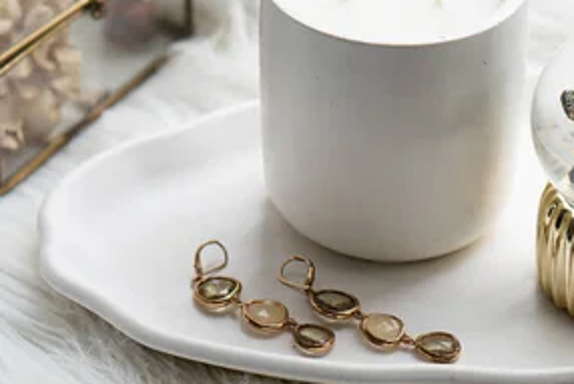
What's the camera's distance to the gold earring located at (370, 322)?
About 70.8 cm from the camera.
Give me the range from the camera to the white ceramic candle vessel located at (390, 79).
Roughly 69.3 cm from the viewpoint.
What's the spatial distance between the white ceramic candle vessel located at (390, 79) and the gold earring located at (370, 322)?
About 7.6 cm apart.
